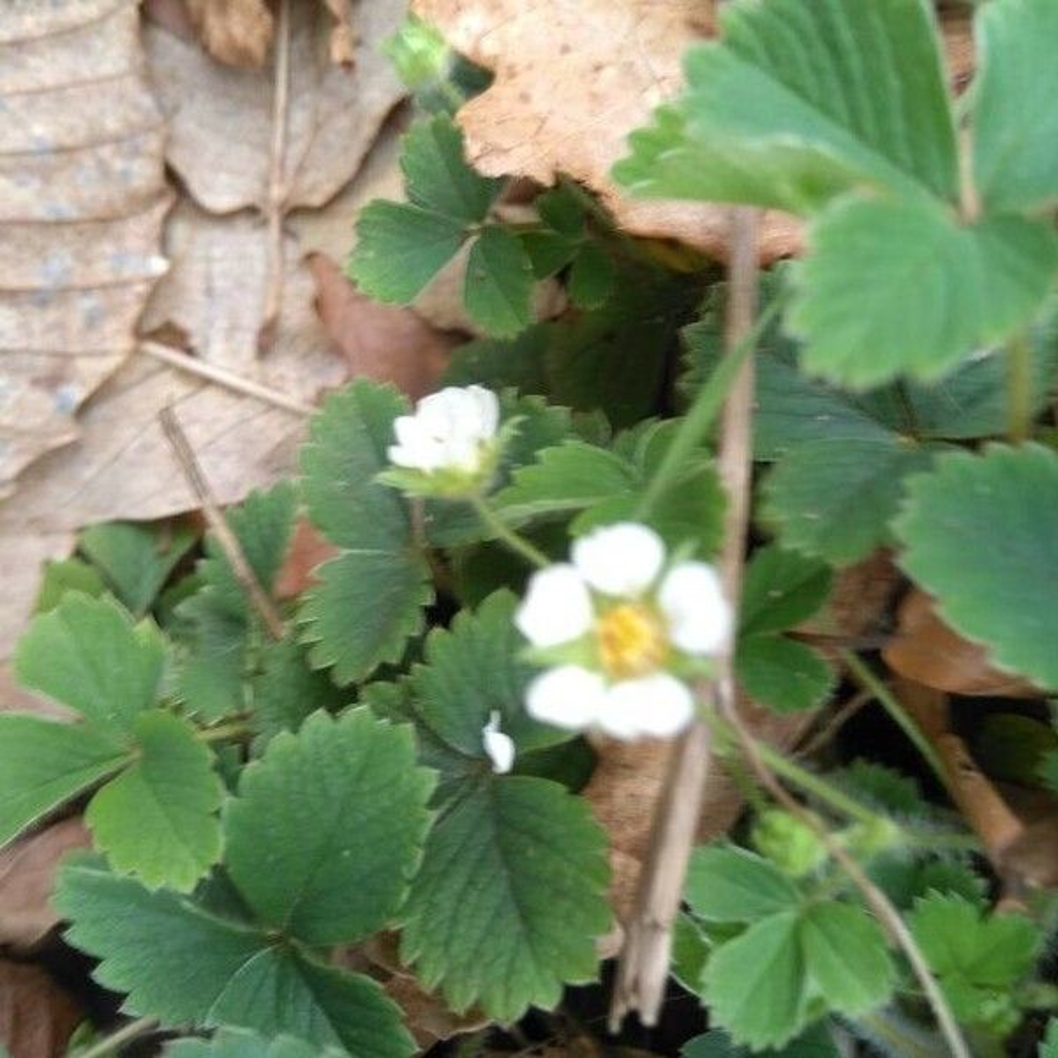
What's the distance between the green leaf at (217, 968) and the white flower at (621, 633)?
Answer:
About 2.1 in
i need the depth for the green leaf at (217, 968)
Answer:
About 6.9 in
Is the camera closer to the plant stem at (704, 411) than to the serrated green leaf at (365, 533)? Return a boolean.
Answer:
True
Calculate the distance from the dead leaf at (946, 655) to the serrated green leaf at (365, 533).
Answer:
About 2.0 in
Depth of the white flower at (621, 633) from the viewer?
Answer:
About 5.7 in
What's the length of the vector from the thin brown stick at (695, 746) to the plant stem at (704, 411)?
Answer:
About 1.0 in
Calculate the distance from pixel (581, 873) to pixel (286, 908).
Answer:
About 1.0 in
